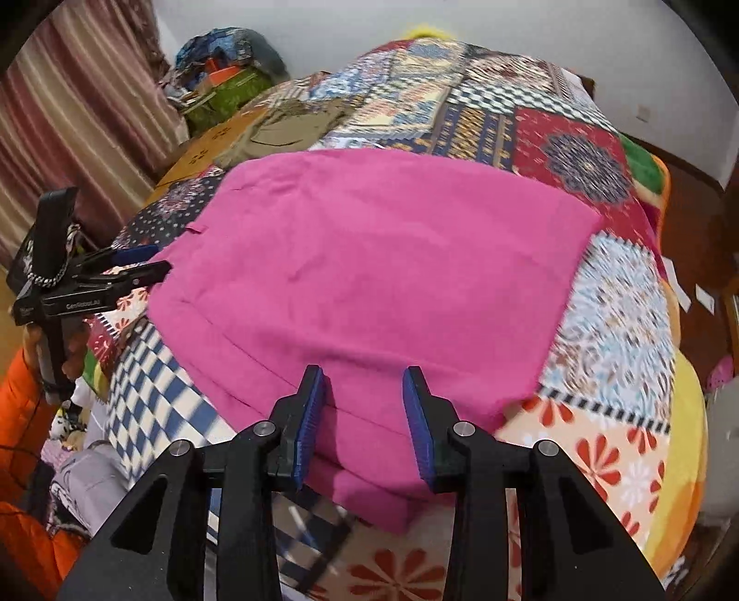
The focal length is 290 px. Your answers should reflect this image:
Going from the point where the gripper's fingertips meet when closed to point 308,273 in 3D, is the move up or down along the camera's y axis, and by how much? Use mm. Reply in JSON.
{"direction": "up", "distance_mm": 55}

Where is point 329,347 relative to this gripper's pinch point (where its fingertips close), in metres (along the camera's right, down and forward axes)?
(-0.016, -0.018, -0.001)

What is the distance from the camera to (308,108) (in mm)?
476

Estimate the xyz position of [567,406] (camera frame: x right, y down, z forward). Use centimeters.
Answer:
(10.9, 5.3, 11.6)

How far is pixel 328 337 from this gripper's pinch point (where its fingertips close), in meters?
0.028

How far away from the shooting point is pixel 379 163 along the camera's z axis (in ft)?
0.664

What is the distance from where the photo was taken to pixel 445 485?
6.3 centimetres

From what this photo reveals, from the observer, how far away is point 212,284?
166 millimetres

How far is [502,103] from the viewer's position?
0.280m

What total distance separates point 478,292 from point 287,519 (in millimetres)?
141

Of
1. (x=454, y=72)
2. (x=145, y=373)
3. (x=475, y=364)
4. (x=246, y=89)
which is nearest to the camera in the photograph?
(x=475, y=364)

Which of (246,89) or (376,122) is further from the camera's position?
(246,89)

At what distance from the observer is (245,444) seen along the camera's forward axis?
6.8cm

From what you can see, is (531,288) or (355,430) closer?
(355,430)

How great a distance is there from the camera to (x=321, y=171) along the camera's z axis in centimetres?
20.7

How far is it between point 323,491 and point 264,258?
134 mm

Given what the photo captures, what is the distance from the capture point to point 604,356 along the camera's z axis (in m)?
0.127

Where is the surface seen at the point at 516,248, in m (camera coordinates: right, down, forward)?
(0.093, -0.035, 0.152)

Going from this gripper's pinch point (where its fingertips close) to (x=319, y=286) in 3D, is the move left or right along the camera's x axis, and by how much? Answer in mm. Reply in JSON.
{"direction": "left", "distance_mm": 23}

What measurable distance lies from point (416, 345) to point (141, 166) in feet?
6.318

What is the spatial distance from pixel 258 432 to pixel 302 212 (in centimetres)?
14.9

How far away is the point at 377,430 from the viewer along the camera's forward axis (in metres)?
0.111

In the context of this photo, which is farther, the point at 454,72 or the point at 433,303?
the point at 454,72

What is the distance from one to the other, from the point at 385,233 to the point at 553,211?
0.395ft

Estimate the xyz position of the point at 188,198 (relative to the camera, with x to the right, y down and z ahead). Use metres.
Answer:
(-0.271, -0.170, 0.364)

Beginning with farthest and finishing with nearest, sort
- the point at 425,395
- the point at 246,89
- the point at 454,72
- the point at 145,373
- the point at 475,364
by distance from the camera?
the point at 246,89 > the point at 454,72 > the point at 145,373 > the point at 475,364 > the point at 425,395
